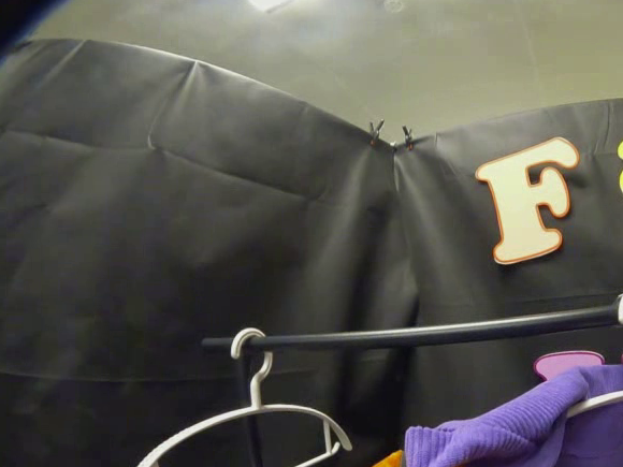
Query: What is the distance between the camera and the black clothes rail near (484, 329)?
Result: 21.3 cm
Query: Which of the spot at pixel (186, 206) or the spot at pixel (322, 174) is the shorter distance from the camera?
Result: the spot at pixel (186, 206)
Query: For this image, determine the depth of the spot at pixel (163, 447).
Result: 19.9 cm
